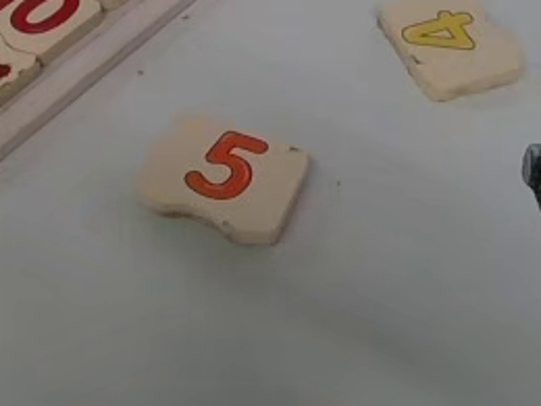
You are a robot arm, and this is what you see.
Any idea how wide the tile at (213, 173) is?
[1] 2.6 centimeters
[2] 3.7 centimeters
[2]

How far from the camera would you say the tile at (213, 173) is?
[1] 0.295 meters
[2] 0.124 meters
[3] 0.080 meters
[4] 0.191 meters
[4]

